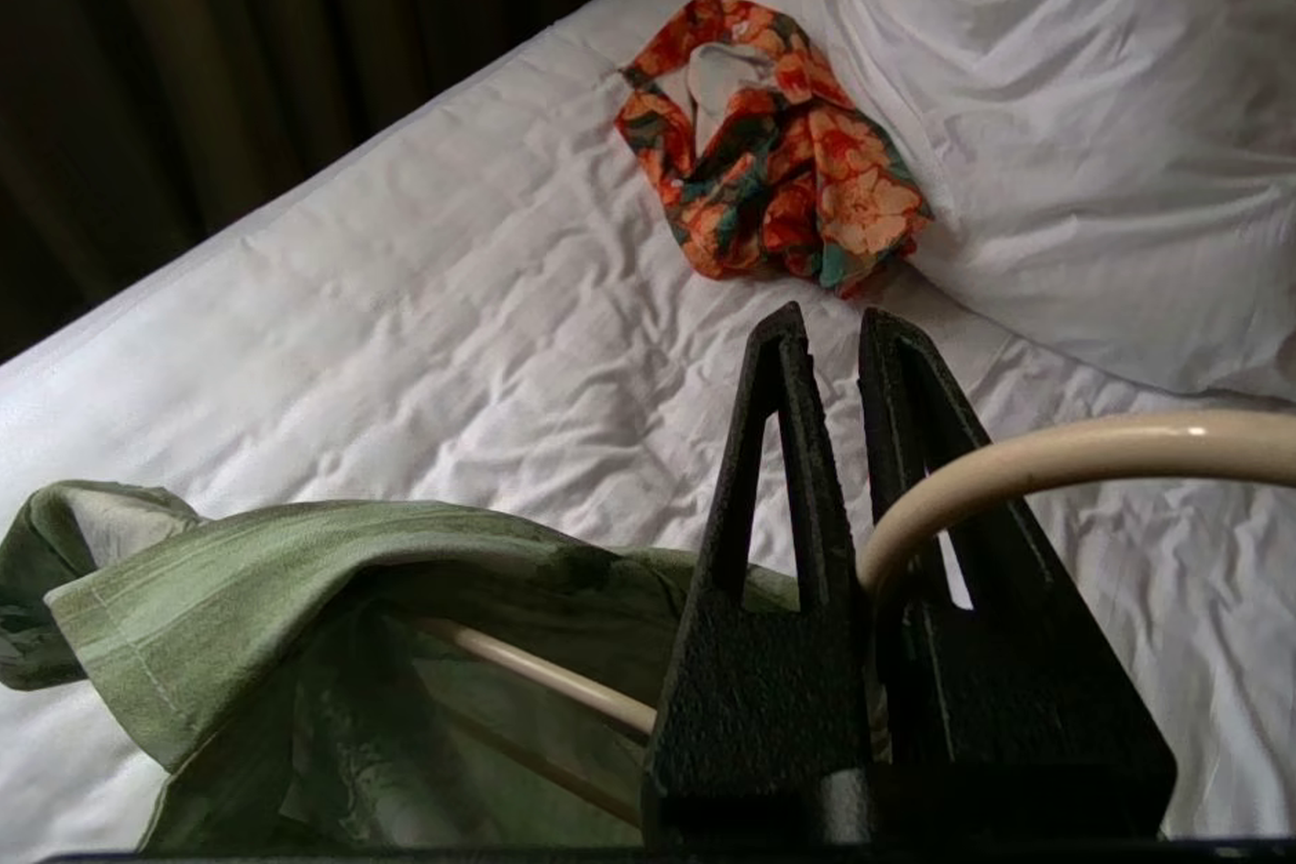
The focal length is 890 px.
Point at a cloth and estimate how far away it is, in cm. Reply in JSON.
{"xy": [776, 171], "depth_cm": 85.1}
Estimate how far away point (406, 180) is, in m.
0.91
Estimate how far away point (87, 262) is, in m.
1.57
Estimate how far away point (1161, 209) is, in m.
0.78
